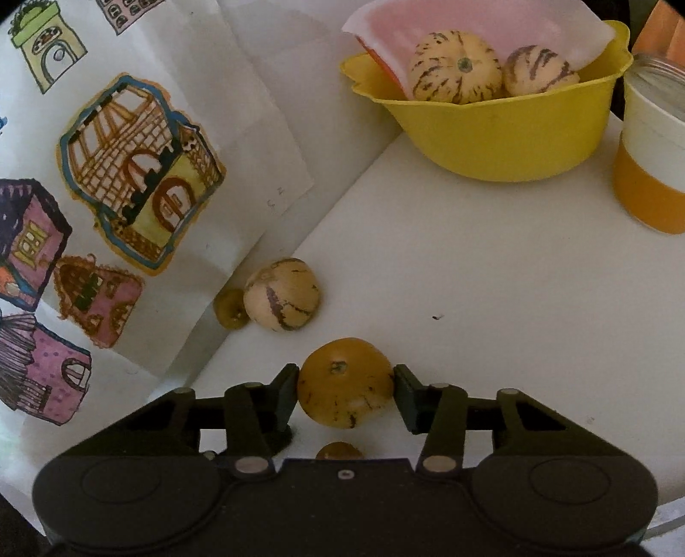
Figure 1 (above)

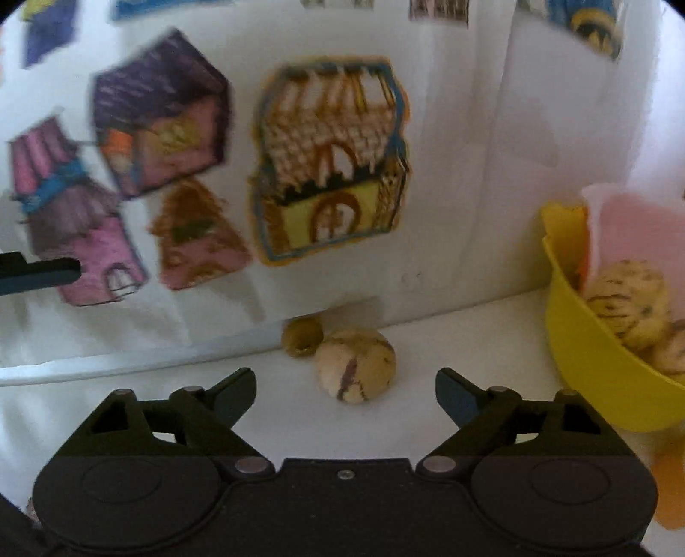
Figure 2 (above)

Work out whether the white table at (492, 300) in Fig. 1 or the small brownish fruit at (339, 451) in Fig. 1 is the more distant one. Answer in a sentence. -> Measured from the camera, the farther of the white table at (492, 300) in Fig. 1 and the small brownish fruit at (339, 451) in Fig. 1 is the white table.
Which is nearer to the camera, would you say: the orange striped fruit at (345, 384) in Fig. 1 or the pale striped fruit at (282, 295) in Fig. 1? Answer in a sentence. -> Between the pale striped fruit at (282, 295) in Fig. 1 and the orange striped fruit at (345, 384) in Fig. 1, the nearer to the camera turns out to be the orange striped fruit.
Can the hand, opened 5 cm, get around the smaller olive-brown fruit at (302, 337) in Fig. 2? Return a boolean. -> True
